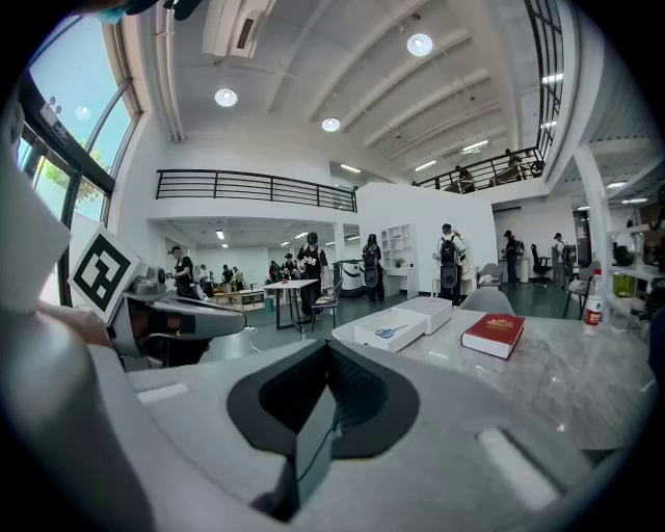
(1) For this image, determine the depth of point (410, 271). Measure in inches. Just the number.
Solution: 137.9
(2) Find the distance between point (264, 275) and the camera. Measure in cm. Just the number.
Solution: 726.1
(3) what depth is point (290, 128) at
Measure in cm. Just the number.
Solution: 429.0
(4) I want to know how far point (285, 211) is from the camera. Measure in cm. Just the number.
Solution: 400.6
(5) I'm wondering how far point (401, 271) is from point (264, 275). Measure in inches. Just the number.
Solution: 240.7
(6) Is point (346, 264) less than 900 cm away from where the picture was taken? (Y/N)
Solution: Y
